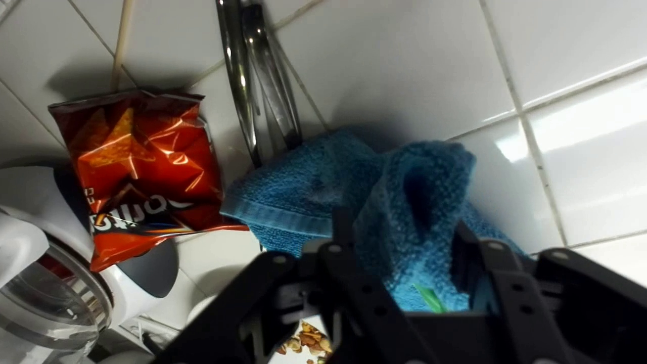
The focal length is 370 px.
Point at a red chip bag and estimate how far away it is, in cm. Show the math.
Location: (135, 137)
Endpoints: (125, 92), (166, 238)
Size in pixels = √((166 − 125)² + (238 − 92)²) = 152 px
Real size ≈ 10.4 cm
Distance from the camera = focal length × real size ÷ size in pixels = 370 × 10.4 ÷ 152 = 25.3 cm
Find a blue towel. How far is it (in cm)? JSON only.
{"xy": [304, 176], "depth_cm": 23.2}
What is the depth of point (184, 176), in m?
0.272
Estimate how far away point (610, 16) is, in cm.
18.3
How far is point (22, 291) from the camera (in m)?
0.349
